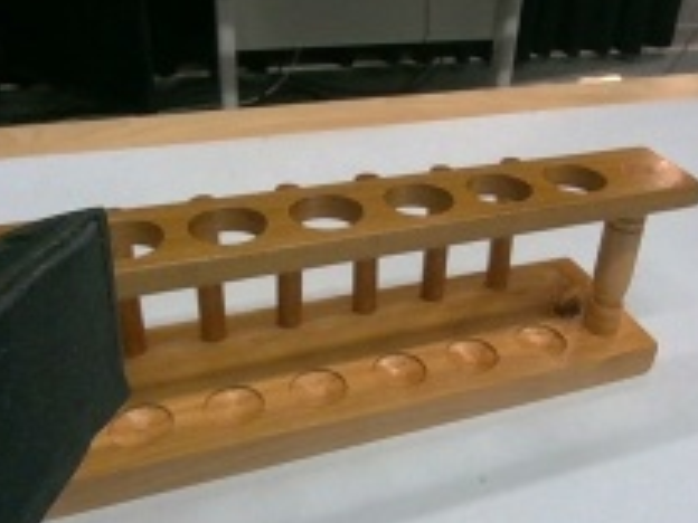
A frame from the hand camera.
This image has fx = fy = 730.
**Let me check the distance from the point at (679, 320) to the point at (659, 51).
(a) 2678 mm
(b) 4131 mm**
(a) 2678 mm

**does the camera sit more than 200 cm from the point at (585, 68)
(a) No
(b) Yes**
(b) Yes

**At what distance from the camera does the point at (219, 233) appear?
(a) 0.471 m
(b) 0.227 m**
(b) 0.227 m

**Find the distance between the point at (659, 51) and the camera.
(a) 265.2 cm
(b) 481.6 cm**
(a) 265.2 cm

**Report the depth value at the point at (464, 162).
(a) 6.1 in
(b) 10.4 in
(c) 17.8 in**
(c) 17.8 in

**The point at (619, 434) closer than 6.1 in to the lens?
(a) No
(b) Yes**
(a) No

